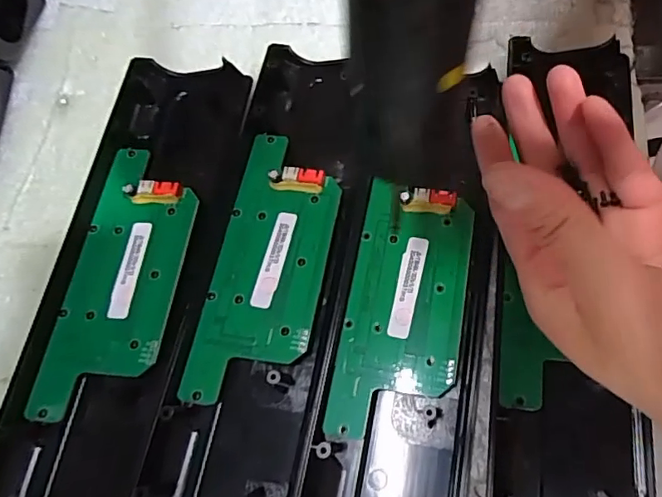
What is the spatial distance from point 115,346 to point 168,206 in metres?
0.072

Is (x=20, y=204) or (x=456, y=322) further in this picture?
(x=20, y=204)

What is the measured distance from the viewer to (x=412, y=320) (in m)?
0.239

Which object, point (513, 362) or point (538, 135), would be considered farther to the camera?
point (513, 362)

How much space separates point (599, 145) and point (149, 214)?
0.735ft

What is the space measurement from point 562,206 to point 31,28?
364 mm

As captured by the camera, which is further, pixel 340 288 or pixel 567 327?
pixel 340 288

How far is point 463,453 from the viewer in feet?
0.739

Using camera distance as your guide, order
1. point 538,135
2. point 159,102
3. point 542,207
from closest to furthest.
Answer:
point 542,207 → point 538,135 → point 159,102

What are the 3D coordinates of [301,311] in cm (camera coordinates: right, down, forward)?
(-1.2, 2.9, 25.2)

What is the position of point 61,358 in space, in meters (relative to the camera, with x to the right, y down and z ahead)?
(-0.123, 0.050, 0.273)

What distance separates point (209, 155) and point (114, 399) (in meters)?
0.131

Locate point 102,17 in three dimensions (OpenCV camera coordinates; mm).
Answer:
(-146, -152, 354)

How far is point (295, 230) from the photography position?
0.879ft

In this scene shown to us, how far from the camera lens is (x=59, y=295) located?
28.2 cm

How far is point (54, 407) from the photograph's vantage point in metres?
0.267

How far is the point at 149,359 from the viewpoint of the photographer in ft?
0.862

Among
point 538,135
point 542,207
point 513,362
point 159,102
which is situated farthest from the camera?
point 159,102

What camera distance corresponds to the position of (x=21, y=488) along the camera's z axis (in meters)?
0.262

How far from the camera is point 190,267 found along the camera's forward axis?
27.4 centimetres

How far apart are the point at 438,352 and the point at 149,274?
14.9 centimetres

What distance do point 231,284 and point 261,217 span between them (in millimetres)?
37

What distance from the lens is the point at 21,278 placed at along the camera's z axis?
304 mm
